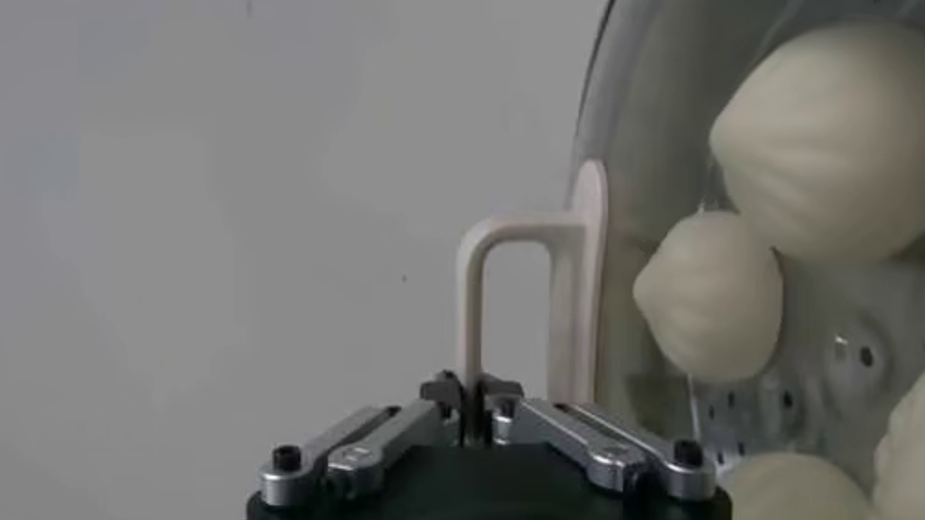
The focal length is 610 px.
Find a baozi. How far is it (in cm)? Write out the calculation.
Location: (708, 290)
Edge pixels: (660, 243), (770, 354)
Span in pixels = √((770 − 660)² + (354 − 243)²) = 156 px
Actual span ≈ 6.4 cm
Depth = focal length × actual span ÷ span in pixels = 610 × 6.4 ÷ 156 = 25.0 cm
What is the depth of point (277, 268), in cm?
54.1
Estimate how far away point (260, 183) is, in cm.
52.5
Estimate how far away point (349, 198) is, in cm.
52.7
